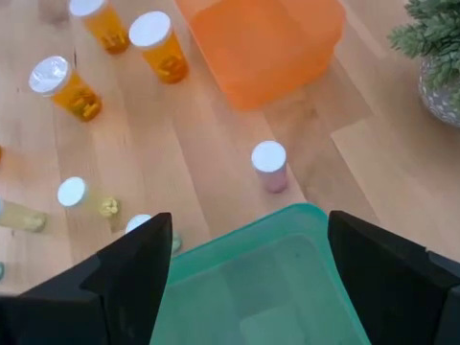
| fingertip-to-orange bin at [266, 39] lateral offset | right by 0.036 m |
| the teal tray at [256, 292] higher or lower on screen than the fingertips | lower |
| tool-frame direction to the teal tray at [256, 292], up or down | down |
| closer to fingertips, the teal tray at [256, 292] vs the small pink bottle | the small pink bottle |
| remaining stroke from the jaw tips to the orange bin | 0.295 m |
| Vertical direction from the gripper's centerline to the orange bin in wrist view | up |
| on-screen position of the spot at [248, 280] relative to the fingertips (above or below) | below |
